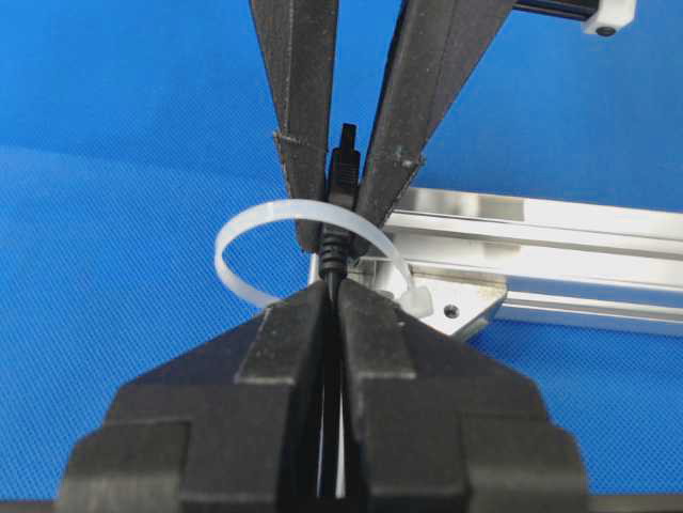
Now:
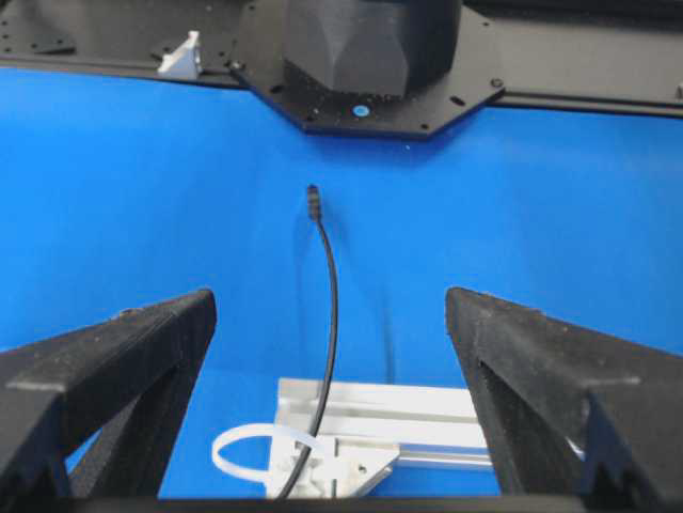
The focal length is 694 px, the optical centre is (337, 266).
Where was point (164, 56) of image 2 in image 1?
out of view
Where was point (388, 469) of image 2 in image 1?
[484, 321]
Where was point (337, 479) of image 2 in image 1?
hidden
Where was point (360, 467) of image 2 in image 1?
[446, 310]
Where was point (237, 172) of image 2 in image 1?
out of view
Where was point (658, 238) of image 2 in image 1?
out of view
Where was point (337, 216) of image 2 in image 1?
out of view
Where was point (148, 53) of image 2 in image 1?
out of view
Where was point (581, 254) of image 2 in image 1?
out of view
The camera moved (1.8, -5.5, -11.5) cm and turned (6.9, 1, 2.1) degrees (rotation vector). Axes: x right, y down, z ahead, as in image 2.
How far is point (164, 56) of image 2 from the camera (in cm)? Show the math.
Match in image 1: out of view, so can't triangulate
Estimated depth ≈ 53.8 cm
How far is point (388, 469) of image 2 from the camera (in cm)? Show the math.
Match in image 1: (484, 321)
Lens distortion: small
Without the rotation = (484, 321) rotated by (-6.9, -1, -2.1) degrees = (477, 401)
Shift in x = 477 - 388 = 89 px
Pixels from centre = 477 - 337 = 140 px
Depth = (focal length · move right - pixels from centre · move ahead) / shift = (694 · 1.8 - 140 · (-11.5)) / 89 = (1249.2 - (-1610)) / 89 = 2859.2 / 89 = 32.1 cm
